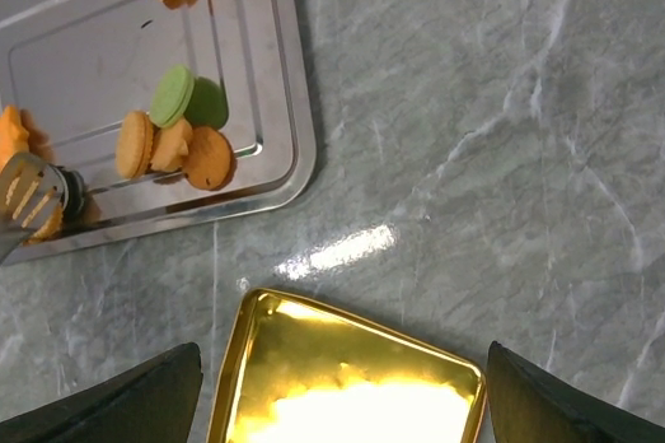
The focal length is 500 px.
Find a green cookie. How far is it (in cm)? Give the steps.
Pixel: (174, 91)
Edges: (162, 128), (183, 65)
Size in the image = sqrt((183 - 162)^2 + (128 - 65)^2) = 66 px
Real size: about 4.4 cm
Distance = focal length * real size / size in the image = 500 * 4.4 / 66 = 33.3 cm
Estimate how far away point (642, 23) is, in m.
0.26
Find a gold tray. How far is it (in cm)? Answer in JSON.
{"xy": [346, 421], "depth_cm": 34.1}
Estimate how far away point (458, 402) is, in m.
0.31
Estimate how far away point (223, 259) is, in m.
0.36
